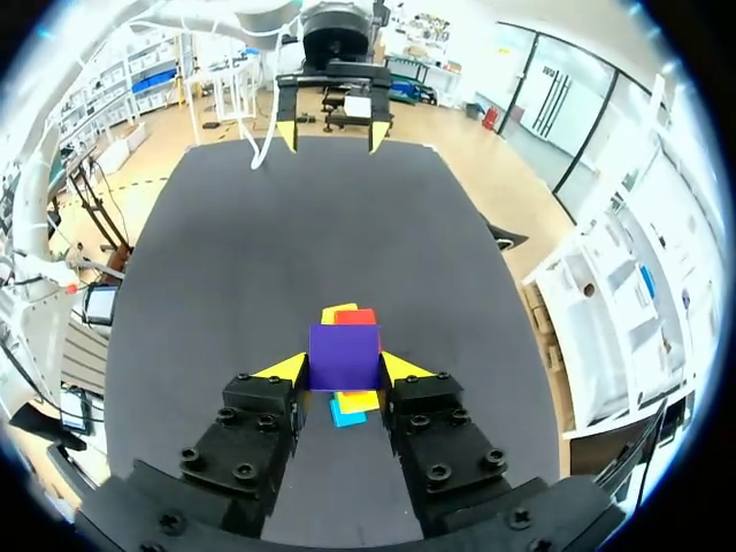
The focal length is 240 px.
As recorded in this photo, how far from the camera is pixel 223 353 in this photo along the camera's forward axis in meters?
0.249

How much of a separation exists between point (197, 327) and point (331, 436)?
0.210 m

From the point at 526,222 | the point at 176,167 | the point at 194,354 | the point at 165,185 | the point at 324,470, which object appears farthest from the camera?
the point at 526,222

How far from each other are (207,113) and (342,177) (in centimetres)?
322.3

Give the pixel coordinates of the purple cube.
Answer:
(343,358)

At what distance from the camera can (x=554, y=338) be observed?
42.36 inches

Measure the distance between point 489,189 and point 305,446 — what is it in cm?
250.4

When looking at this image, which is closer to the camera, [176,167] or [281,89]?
[281,89]

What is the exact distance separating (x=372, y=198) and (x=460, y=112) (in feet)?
15.243

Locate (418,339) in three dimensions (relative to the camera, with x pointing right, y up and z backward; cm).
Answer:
(8.5, -9.3, -29.7)

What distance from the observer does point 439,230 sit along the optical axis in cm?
41.5

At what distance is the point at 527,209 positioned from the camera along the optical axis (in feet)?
6.544

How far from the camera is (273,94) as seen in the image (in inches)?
109.07

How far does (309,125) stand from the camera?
2195 millimetres

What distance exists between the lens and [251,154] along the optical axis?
1.552ft

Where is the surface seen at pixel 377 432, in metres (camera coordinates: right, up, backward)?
(0.029, -0.185, -0.226)

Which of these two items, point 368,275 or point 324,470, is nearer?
point 324,470

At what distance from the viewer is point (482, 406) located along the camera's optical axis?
0.822ft
